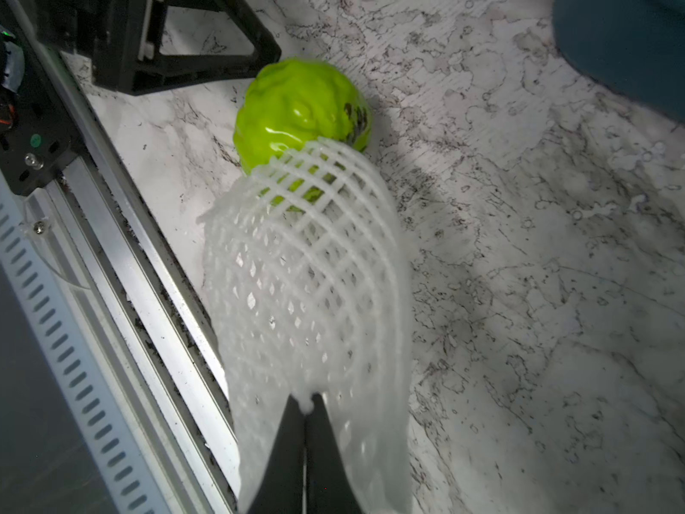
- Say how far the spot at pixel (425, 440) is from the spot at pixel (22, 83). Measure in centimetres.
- Somewhere around 40.0 centimetres.
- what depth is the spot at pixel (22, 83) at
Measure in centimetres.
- I'd say 20.5 centimetres.
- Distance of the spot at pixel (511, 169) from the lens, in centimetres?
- Estimated at 19.4 centimetres.
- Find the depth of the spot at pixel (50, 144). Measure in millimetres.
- The spot at pixel (50, 144) sits about 202 millimetres away.
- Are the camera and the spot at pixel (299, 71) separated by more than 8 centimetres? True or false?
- True.
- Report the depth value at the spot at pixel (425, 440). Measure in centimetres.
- Its depth is about 19.1 centimetres.
